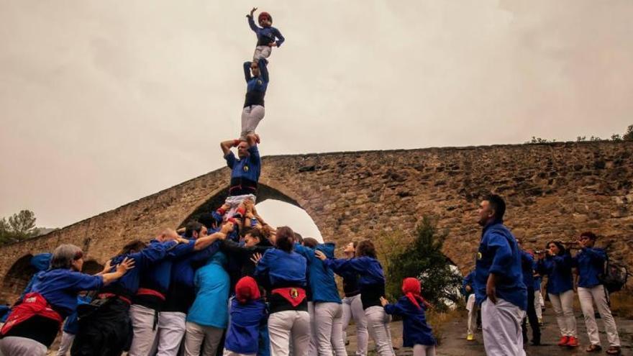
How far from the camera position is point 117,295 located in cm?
379

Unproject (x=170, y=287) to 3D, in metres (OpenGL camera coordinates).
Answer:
(-1.36, -1.02, -4.16)

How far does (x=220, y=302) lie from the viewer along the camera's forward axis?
4.12m

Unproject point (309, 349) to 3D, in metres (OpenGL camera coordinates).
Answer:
(-0.08, -1.88, -4.89)

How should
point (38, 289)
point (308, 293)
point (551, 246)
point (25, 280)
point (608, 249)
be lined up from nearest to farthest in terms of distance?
point (38, 289)
point (308, 293)
point (551, 246)
point (608, 249)
point (25, 280)

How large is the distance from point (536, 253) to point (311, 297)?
13.8ft

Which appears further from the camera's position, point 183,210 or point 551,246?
point 183,210

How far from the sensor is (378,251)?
12164 millimetres

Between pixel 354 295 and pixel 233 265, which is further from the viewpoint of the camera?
pixel 354 295

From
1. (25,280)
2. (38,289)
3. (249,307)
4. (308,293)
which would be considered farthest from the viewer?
(25,280)

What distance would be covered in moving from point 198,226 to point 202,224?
24cm

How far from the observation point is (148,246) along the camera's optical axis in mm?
4113

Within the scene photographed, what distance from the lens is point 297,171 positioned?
14.2 meters

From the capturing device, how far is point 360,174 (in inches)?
536

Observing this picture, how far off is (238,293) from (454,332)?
5406 millimetres

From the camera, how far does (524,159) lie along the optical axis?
12289mm

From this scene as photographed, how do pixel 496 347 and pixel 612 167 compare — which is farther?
pixel 612 167

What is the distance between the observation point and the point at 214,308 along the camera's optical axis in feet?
13.3

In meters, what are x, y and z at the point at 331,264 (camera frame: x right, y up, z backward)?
(0.17, -0.95, -4.92)

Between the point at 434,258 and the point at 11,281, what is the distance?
19.4m

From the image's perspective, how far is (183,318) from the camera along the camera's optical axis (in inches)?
162

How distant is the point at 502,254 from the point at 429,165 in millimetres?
9696

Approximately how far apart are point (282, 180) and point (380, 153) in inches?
125
